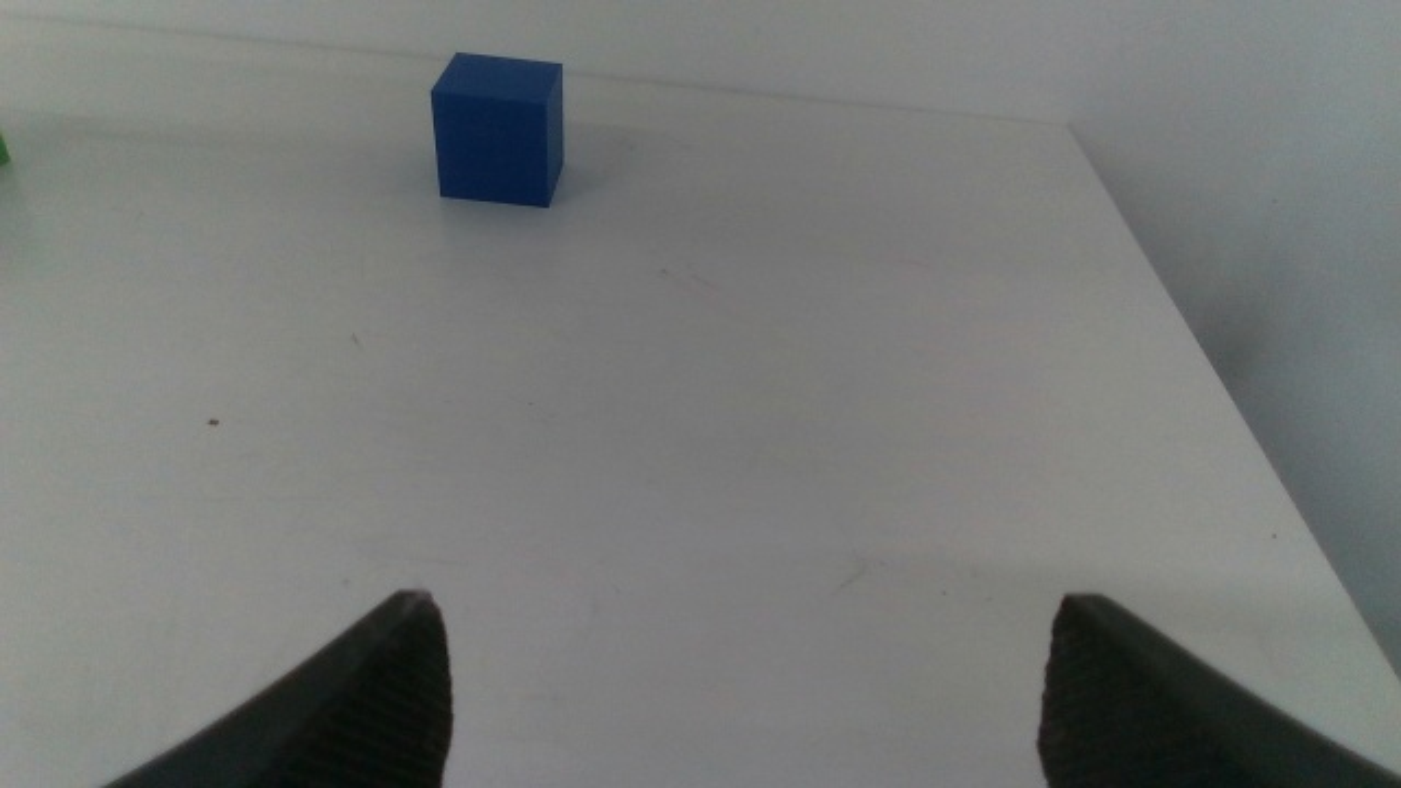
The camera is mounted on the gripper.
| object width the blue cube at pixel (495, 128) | 60 mm |
